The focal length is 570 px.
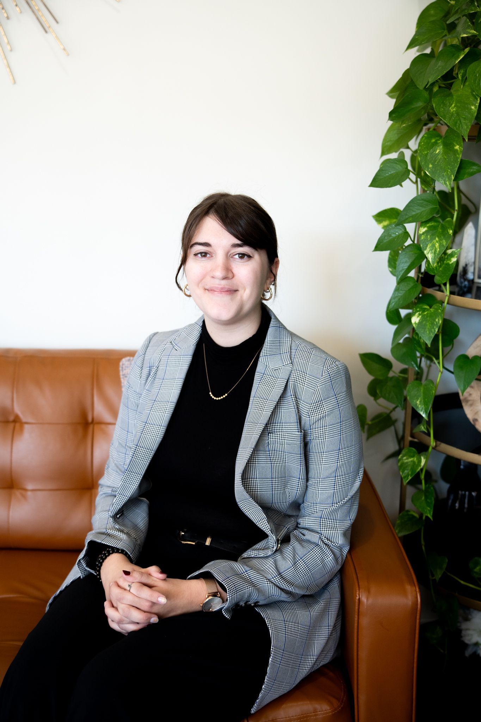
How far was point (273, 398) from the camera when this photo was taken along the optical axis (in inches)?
50.6

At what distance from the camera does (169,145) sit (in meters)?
1.78

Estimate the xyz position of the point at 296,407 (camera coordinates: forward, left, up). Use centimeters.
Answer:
(129, -13, -10)

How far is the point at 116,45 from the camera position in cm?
172

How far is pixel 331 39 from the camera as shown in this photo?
1726 millimetres

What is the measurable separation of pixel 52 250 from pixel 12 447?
2.09 feet

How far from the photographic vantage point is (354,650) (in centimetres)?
111

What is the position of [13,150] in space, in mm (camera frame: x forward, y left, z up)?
(1781, 703, 652)

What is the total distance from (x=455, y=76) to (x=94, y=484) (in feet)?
4.63

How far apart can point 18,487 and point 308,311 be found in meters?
1.05

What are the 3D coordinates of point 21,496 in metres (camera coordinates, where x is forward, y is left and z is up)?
(1.65, 0.63, -0.39)

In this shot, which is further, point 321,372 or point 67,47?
point 67,47

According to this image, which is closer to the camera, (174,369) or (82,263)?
(174,369)

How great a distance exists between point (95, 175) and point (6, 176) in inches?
11.0

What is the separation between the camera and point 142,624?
1101 mm

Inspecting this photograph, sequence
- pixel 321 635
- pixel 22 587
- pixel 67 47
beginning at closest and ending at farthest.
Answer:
pixel 321 635
pixel 22 587
pixel 67 47

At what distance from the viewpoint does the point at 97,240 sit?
1.84 meters

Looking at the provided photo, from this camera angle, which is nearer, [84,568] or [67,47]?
[84,568]

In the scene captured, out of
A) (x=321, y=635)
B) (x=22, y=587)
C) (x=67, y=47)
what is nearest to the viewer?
(x=321, y=635)

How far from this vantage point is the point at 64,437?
1650 mm

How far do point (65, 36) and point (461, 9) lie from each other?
112cm

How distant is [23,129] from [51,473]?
105cm

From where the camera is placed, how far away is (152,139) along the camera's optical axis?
178cm
